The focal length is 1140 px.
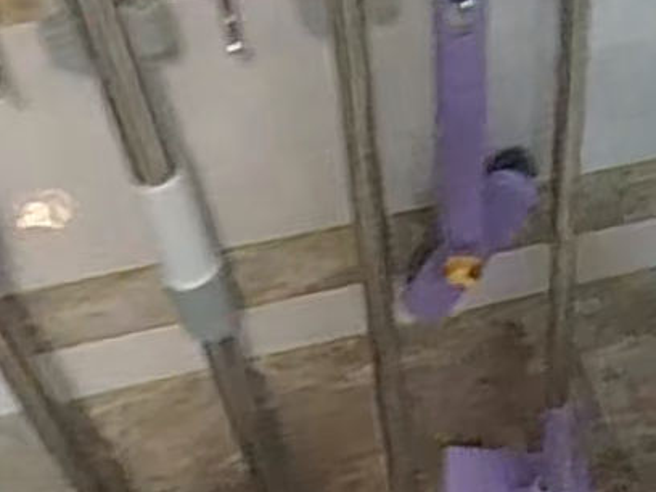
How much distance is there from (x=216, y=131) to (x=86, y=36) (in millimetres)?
139

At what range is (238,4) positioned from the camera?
542 mm

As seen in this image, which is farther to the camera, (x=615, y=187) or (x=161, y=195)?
(x=615, y=187)

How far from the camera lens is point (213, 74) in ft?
1.928

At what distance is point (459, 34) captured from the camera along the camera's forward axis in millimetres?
557

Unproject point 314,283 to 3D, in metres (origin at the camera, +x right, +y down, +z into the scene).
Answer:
(-0.008, 0.024, 0.720)

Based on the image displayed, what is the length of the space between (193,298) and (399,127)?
0.149 meters

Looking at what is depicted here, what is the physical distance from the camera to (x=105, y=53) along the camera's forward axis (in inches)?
20.07

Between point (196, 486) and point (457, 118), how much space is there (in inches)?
17.72

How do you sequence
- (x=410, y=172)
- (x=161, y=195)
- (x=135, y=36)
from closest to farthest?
(x=135, y=36), (x=161, y=195), (x=410, y=172)

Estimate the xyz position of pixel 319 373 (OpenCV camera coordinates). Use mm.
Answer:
(-6, 93, 831)

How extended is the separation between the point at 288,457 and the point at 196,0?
1.423ft

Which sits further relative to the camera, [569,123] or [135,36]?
[569,123]

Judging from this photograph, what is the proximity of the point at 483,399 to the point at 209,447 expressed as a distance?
0.706 feet

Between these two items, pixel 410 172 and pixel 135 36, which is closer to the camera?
pixel 135 36

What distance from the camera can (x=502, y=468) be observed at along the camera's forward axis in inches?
35.46

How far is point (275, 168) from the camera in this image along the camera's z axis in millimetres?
659

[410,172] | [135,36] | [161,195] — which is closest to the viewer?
[135,36]

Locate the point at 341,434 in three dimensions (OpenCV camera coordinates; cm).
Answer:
(1.1, 15.2, 91.5)

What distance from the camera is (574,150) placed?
617mm

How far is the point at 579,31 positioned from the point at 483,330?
32.8 cm

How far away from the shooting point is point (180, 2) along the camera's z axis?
1.765ft

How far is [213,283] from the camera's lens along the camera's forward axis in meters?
0.637
